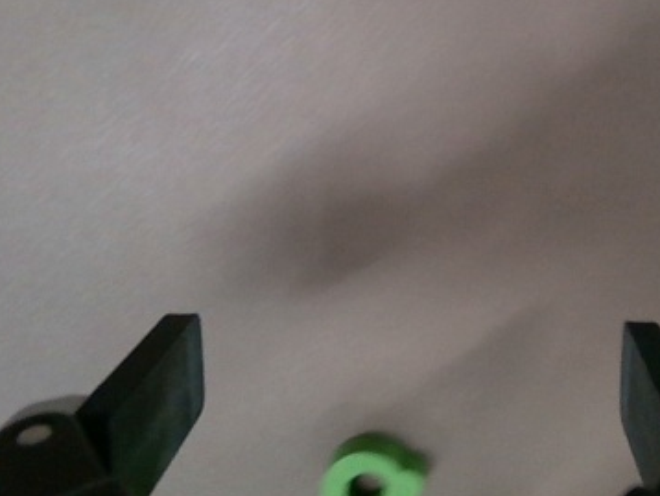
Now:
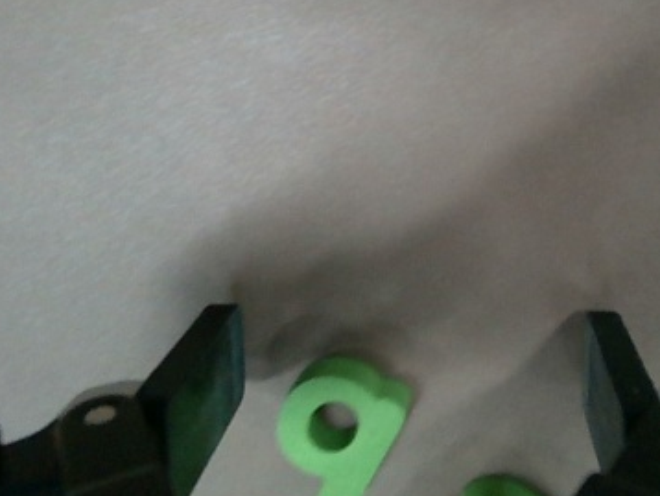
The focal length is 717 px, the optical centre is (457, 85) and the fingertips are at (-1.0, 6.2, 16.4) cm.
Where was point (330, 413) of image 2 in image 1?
[362, 481]
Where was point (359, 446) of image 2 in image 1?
out of view
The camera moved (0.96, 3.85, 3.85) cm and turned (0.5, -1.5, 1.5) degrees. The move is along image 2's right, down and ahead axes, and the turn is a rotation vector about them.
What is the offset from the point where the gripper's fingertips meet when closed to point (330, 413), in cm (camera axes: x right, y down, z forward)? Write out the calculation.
Match in image 1: (362, 481)
Lens distortion: small
Corrected for the turn = (362, 481) rotated by (-0.5, 1.5, -1.5) degrees = (391, 490)
Disparity in y = 490 − 413 = 77 px
Pixels from centre = 490 − 85 = 405 px
Depth = (focal length × move down − pixels from centre × move ahead) ÷ disparity = (717 × 3.85 − 405 × 3.85) ÷ 77 = (2760.45 − 1559.25) ÷ 77 = 1201.2 ÷ 77 = 15.6 cm
Right of the camera = (x − centre x) × depth ÷ focal length = (330 − 457) × 15.6 ÷ 717 = -2.8 cm
Down from the camera = (y − centre y) × depth ÷ focal length = (413 − 85) × 15.6 ÷ 717 = 7.1 cm
Offset = (right, down, depth) − fingertips = (-2.8, 7.1, 15.6) − (-1.0, 6.2, 16.4) = (-1.8, 0.9, -0.8) cm
Between the fingers? yes
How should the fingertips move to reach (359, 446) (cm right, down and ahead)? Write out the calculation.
Match in image 1: out of view, so can't triangulate
Depth by eye ≈ 15.0 cm
Right of the camera = (x − centre x) × depth ÷ focal length = (359 − 457) × 15.0 ÷ 717 = -2.1 cm
Down from the camera = (y − centre y) × depth ÷ focal length = (446 − 85) × 15.0 ÷ 717 = 7.6 cm
Offset = (right, down, depth) − fingertips = (-2.1, 7.6, 15.0) − (-1.0, 6.2, 16.4) = (-1.1, 1.4, -1.4) cm
Between the fingers? maybe
